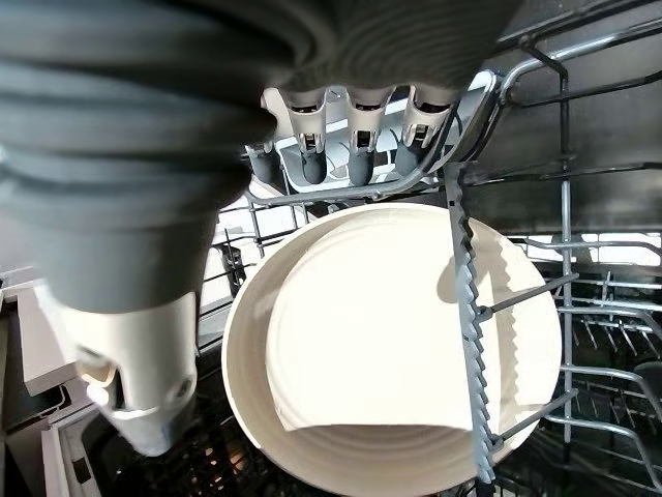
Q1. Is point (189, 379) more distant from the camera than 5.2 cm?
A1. Yes

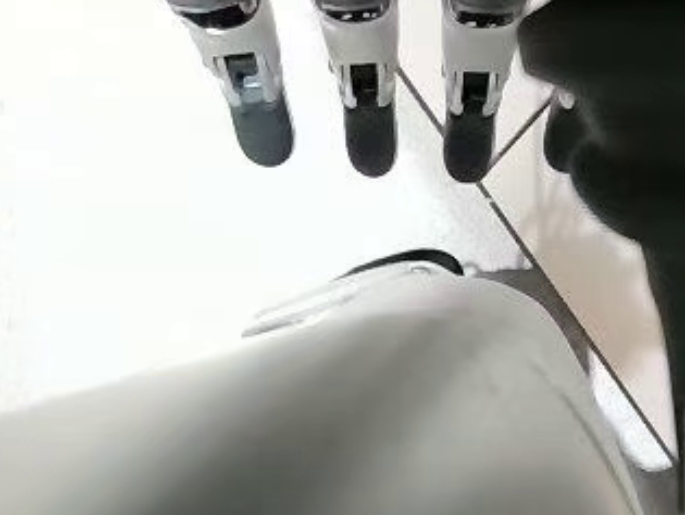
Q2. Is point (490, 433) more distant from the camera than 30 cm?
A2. No

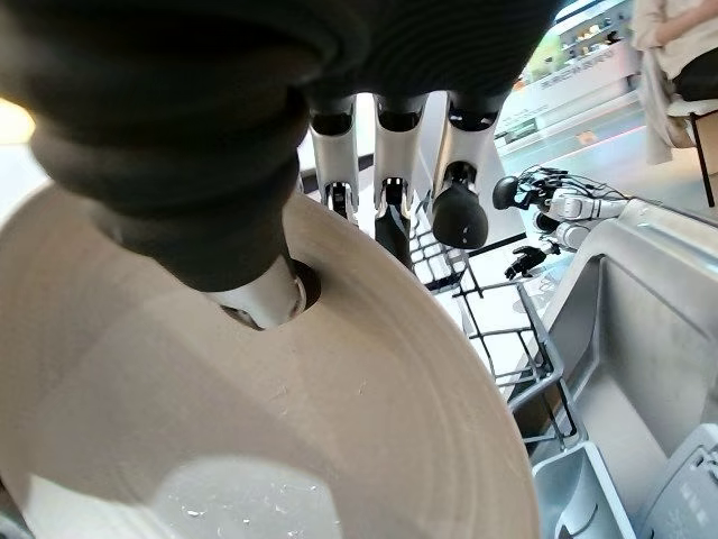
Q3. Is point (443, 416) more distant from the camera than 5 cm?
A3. Yes

